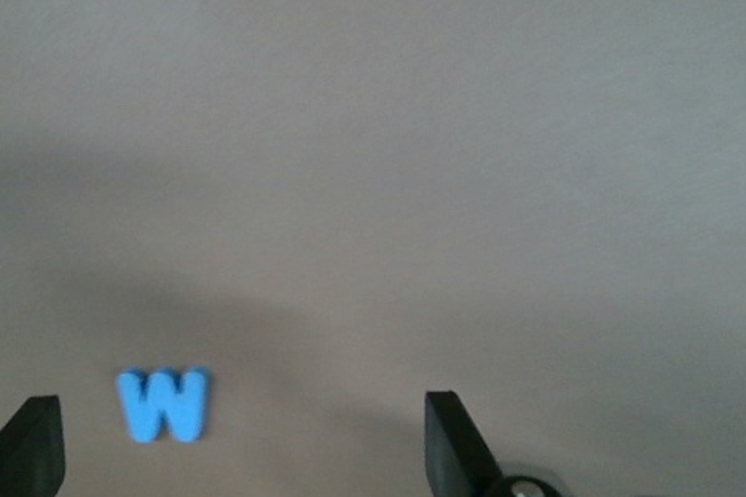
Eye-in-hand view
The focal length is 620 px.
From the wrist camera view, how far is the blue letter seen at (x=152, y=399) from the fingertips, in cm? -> 12.2 cm
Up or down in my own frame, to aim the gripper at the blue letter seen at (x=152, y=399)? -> down
